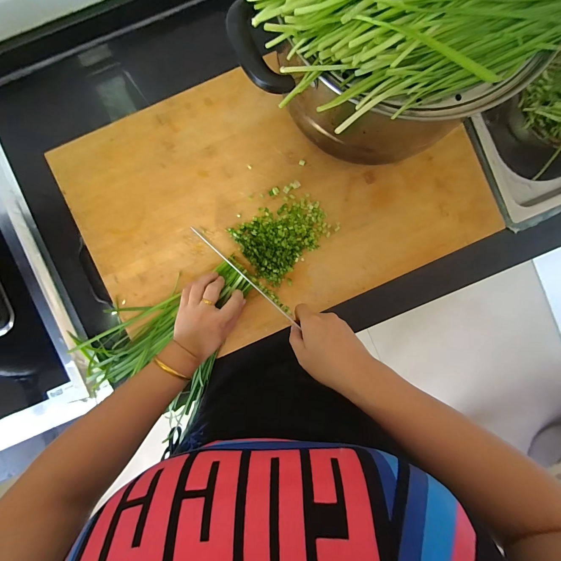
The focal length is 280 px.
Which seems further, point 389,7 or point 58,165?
point 58,165

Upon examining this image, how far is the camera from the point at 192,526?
0.160 meters

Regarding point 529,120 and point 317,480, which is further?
point 529,120

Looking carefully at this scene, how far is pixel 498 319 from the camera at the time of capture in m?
1.315

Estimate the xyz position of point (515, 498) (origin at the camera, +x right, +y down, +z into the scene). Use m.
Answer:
(0.181, 0.168, 0.218)

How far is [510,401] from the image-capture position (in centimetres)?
131.4

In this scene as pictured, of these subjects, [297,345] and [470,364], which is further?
[470,364]

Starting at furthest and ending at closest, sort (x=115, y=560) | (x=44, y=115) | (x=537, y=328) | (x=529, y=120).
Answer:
(x=537, y=328)
(x=44, y=115)
(x=529, y=120)
(x=115, y=560)

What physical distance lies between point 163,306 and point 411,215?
0.400 metres

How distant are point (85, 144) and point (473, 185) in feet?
1.903

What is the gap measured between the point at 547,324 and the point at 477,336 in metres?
0.262

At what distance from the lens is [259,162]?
42.7cm

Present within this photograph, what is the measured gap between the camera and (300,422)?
48.5 cm

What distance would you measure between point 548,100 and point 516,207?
0.243 m

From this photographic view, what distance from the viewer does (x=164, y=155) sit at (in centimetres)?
41.8

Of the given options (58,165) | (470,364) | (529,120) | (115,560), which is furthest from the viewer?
(470,364)

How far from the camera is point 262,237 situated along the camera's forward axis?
42.3 cm

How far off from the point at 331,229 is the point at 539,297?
1282 millimetres

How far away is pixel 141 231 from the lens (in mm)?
422

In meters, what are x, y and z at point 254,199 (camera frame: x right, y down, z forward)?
(-0.039, -0.123, 0.429)

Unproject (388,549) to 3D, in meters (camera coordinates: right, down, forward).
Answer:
(0.056, 0.139, 0.147)

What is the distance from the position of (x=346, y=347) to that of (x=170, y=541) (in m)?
0.196

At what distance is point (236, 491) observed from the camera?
17.4cm
